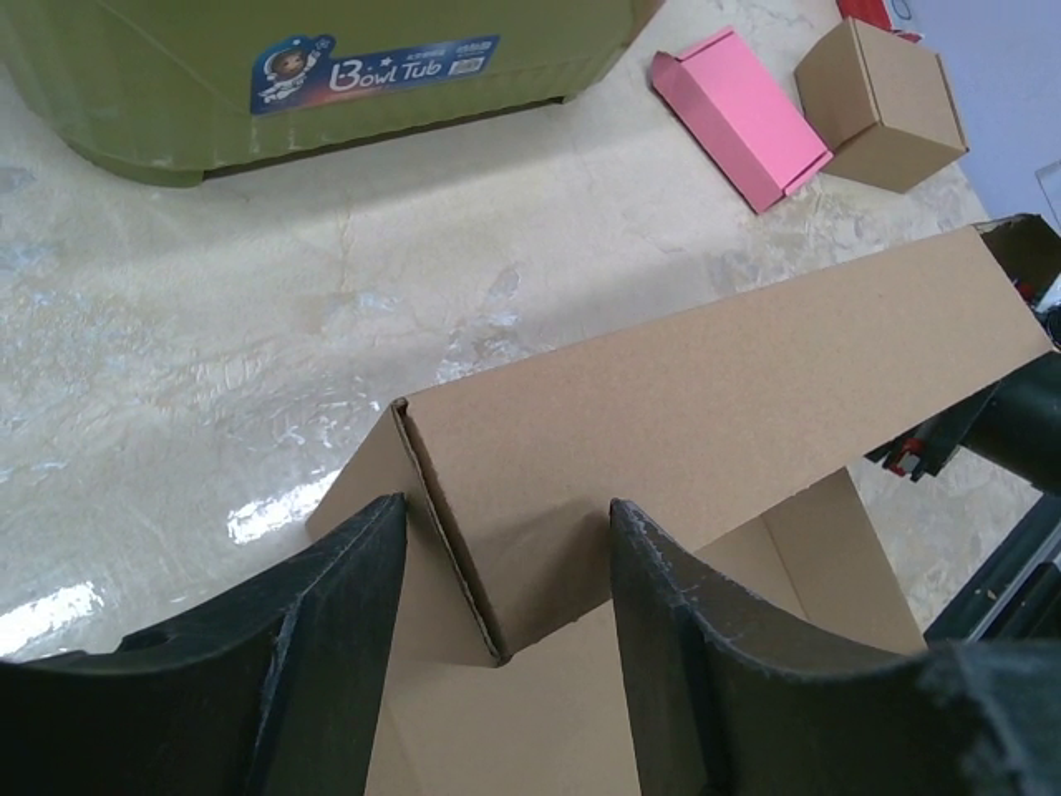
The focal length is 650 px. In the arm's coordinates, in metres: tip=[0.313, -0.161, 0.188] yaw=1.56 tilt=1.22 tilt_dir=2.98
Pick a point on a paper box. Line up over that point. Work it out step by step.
Paper box: pixel (720, 415)
Spot straight below the gripper: (505, 510)
Offset right in the image ≈ 0.058 m
Offset up in the image ≈ 0.028 m
Image right, in the arm's axes = (cos(yaw), sin(yaw)) = (cos(1.56), sin(1.56)) = (0.011, 1.000)
Image up, in the arm's axes = (-sin(yaw), cos(yaw)) = (-1.000, 0.011)
Move = offset right * image right + offset up * image up = 0.058 * (0.011, 1.000) + 0.028 * (-1.000, 0.011) = (-0.027, 0.058) m
Goal = tip + move = (0.313, -0.161) + (-0.027, 0.058) = (0.286, -0.103) m
Length of the move = sqrt((-0.027)^2 + 0.058^2) = 0.064 m
Already lined up (within 0.02 m)? 0.064 >= 0.02, so no
